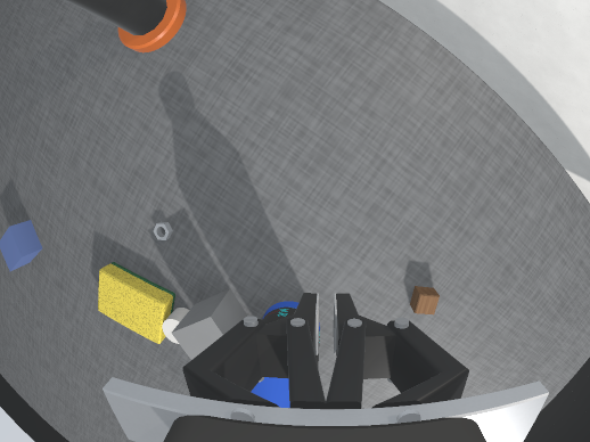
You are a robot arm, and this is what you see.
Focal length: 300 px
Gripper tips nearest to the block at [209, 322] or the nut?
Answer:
That's the block.
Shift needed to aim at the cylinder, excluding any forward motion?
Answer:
Shift it 18.3 cm left and 11.9 cm down.
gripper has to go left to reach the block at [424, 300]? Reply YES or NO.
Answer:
NO
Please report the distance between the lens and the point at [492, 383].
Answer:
The point at [492, 383] sits about 37.6 cm away.
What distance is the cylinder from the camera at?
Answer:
It's about 31.0 cm away.
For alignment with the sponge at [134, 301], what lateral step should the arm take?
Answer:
Should be 23.4 cm left.
